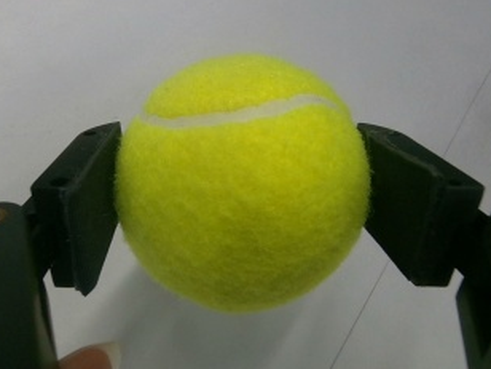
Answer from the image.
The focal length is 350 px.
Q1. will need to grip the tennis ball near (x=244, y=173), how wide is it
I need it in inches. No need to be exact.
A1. 3 inches

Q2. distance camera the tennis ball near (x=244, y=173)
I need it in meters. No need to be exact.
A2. 0.07 meters

